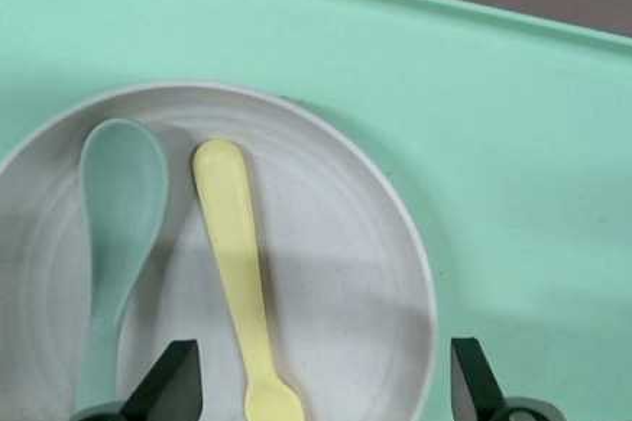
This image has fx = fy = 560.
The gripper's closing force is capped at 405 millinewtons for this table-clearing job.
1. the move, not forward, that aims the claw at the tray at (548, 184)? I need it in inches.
3.7 in to the right, 1.5 in up.
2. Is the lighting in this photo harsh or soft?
The lighting is fairly soft, with gentle shadows beside the utensils.
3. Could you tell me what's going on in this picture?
Two pastel utensils lie on a round, pale grey plate on a mint green surface, with two dark gripper fingers poking in at the bottom.
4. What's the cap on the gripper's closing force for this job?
405 millinewtons
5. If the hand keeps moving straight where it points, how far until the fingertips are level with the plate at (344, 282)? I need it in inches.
Around 3.3 in.
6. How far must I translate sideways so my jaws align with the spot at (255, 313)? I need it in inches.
1.4 in to the left.
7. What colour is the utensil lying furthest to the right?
It is pale yellow.
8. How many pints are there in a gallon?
There are 8 pints in a gallon.
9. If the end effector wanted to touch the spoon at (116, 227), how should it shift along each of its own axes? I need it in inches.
3.6 in to the left, 0.9 in up, 2.8 in forward.
